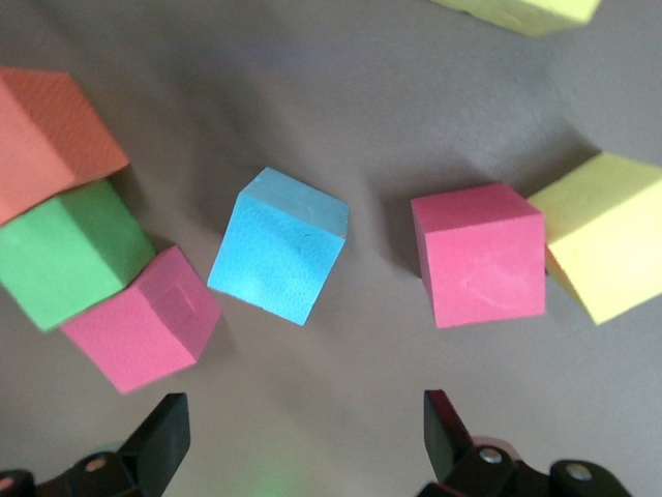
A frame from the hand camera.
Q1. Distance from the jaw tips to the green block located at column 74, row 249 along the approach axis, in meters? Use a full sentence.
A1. Along the gripper's pointing direction, the green block located at column 74, row 249 lies ahead of the fingertips by 0.062 m.

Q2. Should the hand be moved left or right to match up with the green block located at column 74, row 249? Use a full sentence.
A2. The green block located at column 74, row 249 is positioned to the gripper's left.

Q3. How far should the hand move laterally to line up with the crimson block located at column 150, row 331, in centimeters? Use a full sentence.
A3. In the left-right direction, the crimson block located at column 150, row 331 is displaced from the claw by 9.6 cm left.

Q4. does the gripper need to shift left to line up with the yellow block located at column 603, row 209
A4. nope

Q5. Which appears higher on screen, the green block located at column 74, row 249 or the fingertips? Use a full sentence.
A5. The green block located at column 74, row 249 is higher in the frame.

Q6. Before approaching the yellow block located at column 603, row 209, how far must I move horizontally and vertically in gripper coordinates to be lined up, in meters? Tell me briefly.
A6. Move the gripper 0.146 m right and 0.075 m up.

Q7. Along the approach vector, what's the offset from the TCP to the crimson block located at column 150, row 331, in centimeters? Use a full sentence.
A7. The approach-axis offset between the TCP and the crimson block located at column 150, row 331 is 7.1 cm.

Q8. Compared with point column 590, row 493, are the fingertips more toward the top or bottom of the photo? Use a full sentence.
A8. The fingertips are closer to the top edge than point column 590, row 493.

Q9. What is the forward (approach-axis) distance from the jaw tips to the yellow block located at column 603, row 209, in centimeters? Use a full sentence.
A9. The fingertips would come level with the yellow block located at column 603, row 209 after a forward move of 4.1 cm.

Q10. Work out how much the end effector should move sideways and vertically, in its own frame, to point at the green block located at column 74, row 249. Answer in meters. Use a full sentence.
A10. It's 0.130 m left and 0.054 m up in the gripper's frame.

